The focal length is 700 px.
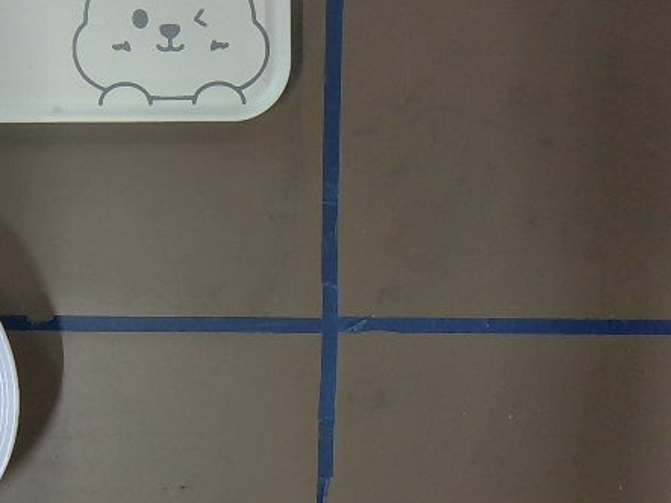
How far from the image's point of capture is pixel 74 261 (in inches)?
16.81

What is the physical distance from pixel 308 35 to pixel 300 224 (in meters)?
0.112

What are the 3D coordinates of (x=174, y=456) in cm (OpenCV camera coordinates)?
(-10.4, 13.3, 44.6)

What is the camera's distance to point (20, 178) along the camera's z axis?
0.418 m

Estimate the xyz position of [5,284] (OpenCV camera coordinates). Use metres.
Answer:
(-0.206, 0.020, 0.425)

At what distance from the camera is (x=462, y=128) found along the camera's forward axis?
1.431ft

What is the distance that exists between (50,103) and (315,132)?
0.159 meters

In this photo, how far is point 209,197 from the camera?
0.429 metres

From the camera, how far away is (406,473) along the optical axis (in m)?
0.459

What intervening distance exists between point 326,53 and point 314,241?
0.112 meters

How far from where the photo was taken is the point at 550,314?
454mm

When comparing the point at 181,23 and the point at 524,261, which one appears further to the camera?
the point at 524,261

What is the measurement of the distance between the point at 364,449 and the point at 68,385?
0.194 meters

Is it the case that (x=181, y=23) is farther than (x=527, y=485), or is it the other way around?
(x=527, y=485)

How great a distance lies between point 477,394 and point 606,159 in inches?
6.49

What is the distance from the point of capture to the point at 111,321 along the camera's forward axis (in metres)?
0.433

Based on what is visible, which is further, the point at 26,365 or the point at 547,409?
the point at 547,409

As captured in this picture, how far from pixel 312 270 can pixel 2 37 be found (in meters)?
0.230

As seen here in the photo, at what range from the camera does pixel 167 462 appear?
44.6cm

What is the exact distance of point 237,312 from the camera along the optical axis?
43.8 centimetres

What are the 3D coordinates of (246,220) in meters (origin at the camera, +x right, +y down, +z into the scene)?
(-0.055, -0.019, 0.432)
